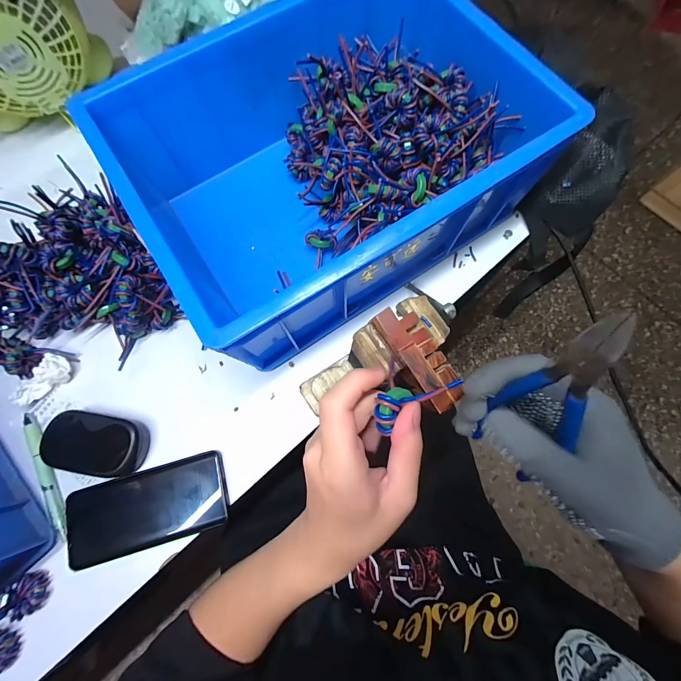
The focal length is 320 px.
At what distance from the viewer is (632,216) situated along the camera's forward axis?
47.30 inches

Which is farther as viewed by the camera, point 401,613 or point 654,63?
point 654,63

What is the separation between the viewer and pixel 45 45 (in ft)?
1.282

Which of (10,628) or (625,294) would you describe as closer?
(10,628)

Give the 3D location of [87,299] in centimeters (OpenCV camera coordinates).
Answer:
(-27.9, -4.5, 35.5)

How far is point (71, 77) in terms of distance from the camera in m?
0.432

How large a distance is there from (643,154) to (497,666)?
5.990 feet

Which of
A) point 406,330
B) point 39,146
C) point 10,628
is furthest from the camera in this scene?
point 39,146

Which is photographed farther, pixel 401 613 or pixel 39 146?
pixel 39 146

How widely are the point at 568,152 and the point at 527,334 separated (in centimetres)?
86.3

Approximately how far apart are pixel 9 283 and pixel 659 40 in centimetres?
254.0

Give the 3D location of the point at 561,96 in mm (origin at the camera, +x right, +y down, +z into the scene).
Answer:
(211, -234, 300)

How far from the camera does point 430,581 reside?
1.273 feet

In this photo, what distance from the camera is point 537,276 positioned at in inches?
20.70

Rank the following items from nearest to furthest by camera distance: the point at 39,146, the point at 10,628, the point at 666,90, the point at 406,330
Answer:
1. the point at 406,330
2. the point at 10,628
3. the point at 39,146
4. the point at 666,90

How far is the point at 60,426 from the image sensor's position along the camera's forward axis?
13.92 inches

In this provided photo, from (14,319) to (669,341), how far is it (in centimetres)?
169.1

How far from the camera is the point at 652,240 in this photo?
3.902ft

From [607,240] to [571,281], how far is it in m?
0.244

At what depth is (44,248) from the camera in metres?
0.356

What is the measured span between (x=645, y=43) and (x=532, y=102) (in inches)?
77.02

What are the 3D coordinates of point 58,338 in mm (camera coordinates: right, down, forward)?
(-349, -3, 401)

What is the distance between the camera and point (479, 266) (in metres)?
0.415
